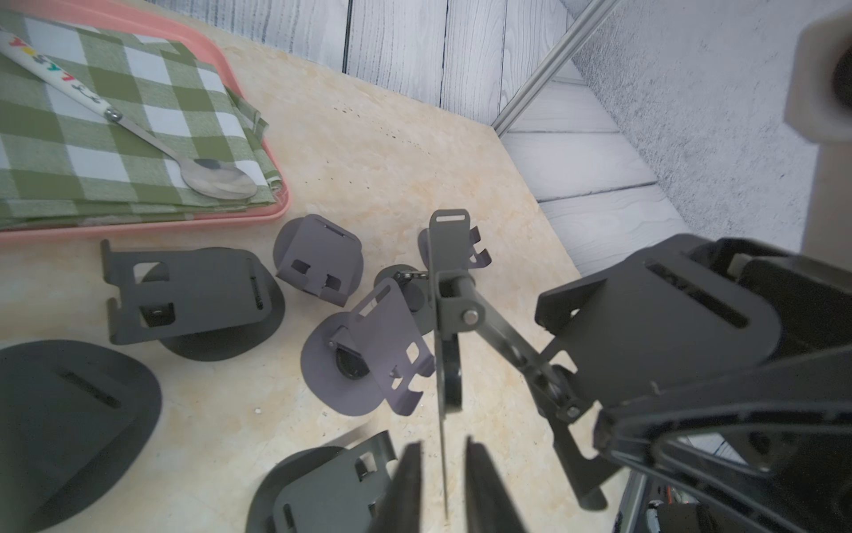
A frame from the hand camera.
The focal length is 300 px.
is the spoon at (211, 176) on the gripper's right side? No.
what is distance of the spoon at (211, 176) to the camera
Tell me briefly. Roughly 0.235 metres.
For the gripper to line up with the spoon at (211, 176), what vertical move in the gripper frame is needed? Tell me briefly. About 0.052 metres up.
